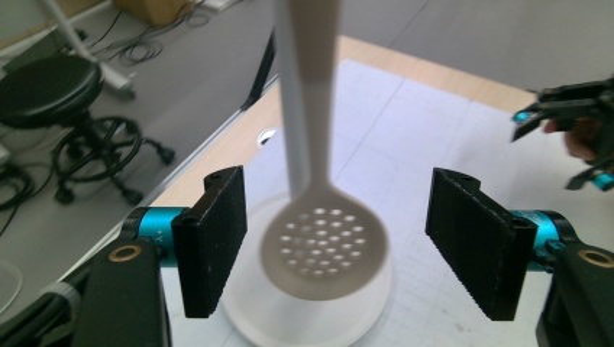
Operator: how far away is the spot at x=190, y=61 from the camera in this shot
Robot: about 1.740 meters
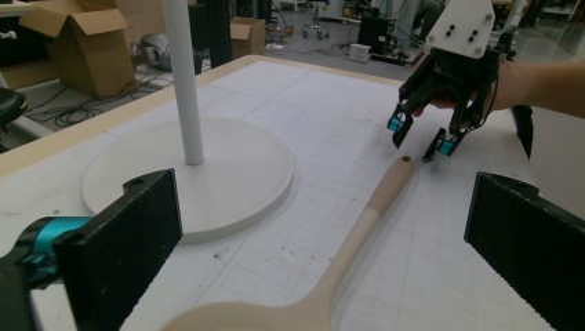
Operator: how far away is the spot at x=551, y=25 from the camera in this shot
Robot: about 3.843 meters
